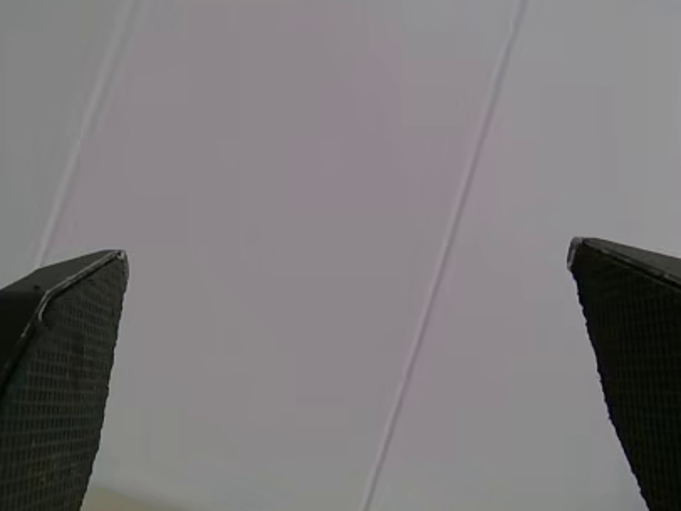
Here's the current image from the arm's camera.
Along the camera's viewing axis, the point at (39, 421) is 7 centimeters out.
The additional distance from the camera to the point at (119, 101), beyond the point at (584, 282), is 51 centimeters.
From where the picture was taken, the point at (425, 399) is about 68 centimeters away.
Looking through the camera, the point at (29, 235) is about 61 centimeters away.
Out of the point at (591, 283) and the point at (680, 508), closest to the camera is the point at (680, 508).
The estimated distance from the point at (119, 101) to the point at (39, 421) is 60 centimeters.
